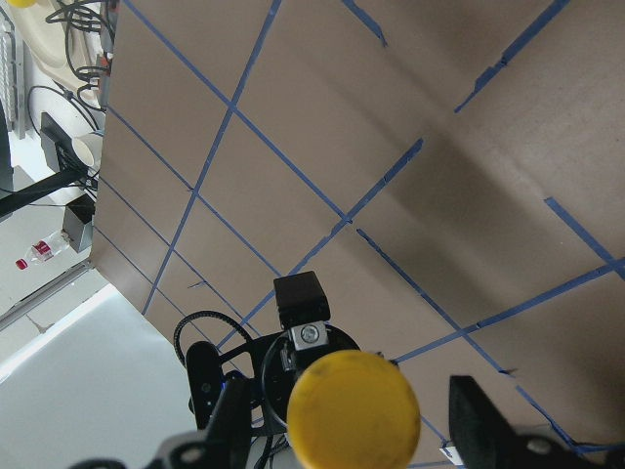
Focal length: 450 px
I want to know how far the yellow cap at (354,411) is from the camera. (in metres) 0.188 metres
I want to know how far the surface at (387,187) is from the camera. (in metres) 0.598 metres
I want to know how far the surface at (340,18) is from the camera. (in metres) 0.504 metres
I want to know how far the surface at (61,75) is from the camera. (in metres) 0.993 metres
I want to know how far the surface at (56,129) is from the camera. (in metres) 1.201 metres
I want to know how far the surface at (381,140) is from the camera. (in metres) 0.563 metres
